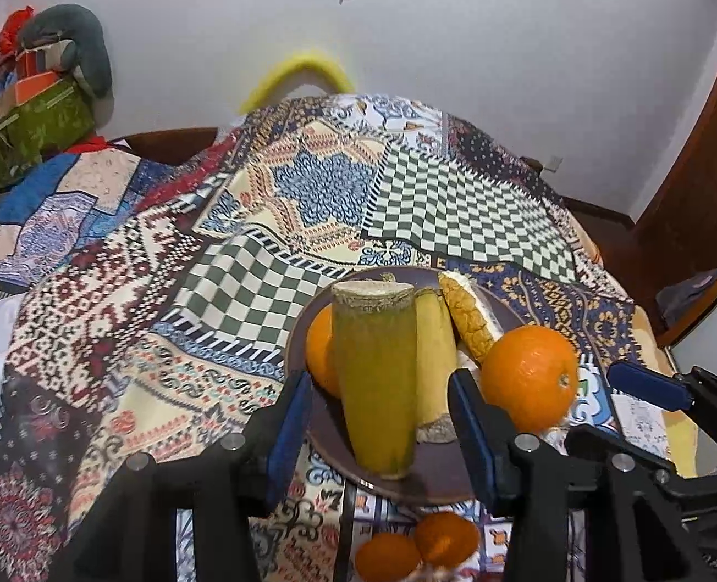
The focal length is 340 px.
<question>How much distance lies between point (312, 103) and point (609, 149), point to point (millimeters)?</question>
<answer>1710 mm</answer>
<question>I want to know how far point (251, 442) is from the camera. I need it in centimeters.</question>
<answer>7.7 cm</answer>
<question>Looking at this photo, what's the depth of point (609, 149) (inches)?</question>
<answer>52.5 in</answer>
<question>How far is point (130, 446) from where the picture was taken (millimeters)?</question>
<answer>148 mm</answer>
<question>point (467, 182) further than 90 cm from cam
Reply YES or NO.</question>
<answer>NO</answer>
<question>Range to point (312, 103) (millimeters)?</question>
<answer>508 mm</answer>
